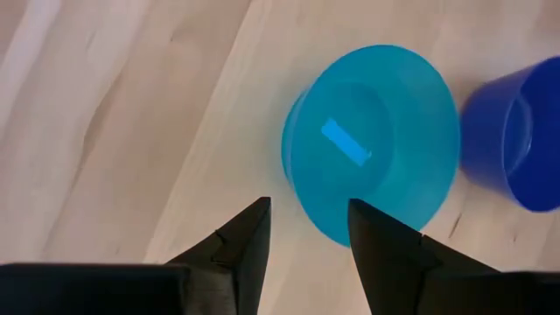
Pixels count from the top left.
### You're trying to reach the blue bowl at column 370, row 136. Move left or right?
Right.

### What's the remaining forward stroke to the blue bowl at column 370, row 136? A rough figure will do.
107 mm.

